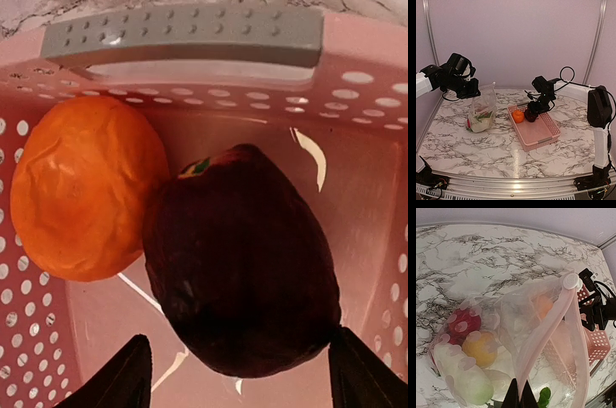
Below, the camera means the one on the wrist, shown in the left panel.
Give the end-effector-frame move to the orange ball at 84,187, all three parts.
Left 57 millimetres / up 49 millimetres / forward 31 millimetres
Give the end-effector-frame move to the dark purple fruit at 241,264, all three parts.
Right 1 millimetre / up 40 millimetres / back 1 millimetre
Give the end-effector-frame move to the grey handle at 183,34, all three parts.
Left 13 millimetres / up 96 millimetres / forward 10 millimetres
